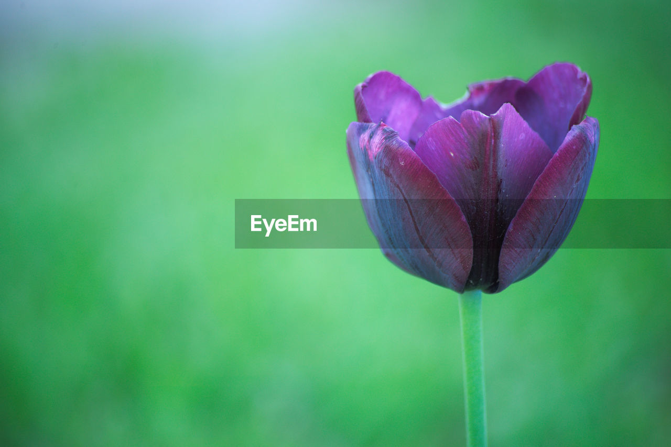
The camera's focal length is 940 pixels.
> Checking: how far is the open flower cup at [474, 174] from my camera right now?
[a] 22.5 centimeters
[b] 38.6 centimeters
[a] 22.5 centimeters
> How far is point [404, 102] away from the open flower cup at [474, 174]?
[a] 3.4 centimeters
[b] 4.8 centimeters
[b] 4.8 centimeters
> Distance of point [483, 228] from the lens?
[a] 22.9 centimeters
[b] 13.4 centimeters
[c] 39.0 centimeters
[a] 22.9 centimeters
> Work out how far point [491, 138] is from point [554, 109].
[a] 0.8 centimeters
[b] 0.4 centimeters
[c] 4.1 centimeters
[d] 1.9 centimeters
[c] 4.1 centimeters
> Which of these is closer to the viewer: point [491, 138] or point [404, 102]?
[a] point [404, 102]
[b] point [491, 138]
[b] point [491, 138]
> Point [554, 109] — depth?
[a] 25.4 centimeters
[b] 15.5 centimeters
[a] 25.4 centimeters
